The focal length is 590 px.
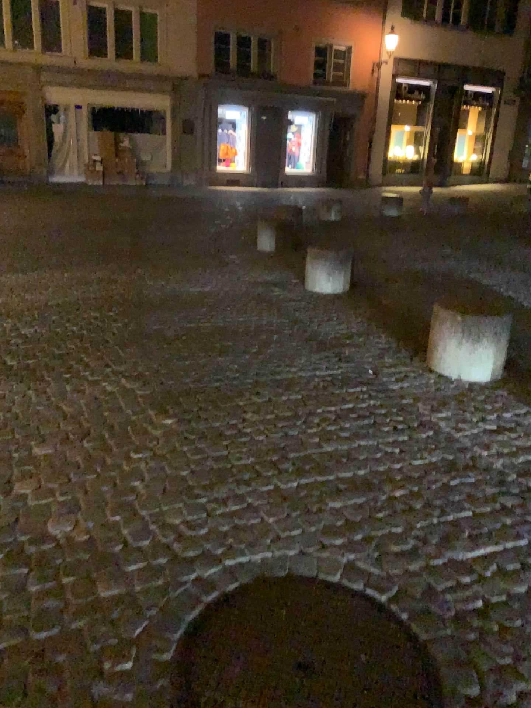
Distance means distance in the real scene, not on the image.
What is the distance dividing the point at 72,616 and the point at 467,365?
2823 millimetres

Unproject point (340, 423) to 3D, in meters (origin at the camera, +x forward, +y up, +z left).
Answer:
(3.09, -0.41, -0.40)

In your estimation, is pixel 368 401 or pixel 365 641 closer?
pixel 365 641

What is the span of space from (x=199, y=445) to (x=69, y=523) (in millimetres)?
745

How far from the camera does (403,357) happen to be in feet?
13.5

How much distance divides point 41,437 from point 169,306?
2.27 meters

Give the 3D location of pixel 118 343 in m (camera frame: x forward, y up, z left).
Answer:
(4.03, 0.02, 1.00)

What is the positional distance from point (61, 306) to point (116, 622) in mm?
3435

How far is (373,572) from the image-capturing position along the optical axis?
2.01 meters

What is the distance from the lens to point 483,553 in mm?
2143

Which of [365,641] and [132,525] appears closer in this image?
[365,641]

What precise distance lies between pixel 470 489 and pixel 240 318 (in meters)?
2.60

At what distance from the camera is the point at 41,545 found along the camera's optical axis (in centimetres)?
206

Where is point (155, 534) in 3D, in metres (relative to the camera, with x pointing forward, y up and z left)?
(2.13, -0.68, 0.40)

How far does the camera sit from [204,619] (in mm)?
1773

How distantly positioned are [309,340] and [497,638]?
2752mm

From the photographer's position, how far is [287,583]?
194 cm

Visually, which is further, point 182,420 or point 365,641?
point 182,420

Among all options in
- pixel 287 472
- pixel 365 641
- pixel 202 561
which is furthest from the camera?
pixel 287 472

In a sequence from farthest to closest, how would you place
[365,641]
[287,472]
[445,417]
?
[445,417], [287,472], [365,641]

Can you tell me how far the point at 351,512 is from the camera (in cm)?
234

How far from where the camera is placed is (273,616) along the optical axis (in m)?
1.80

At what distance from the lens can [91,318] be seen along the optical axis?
14.8ft
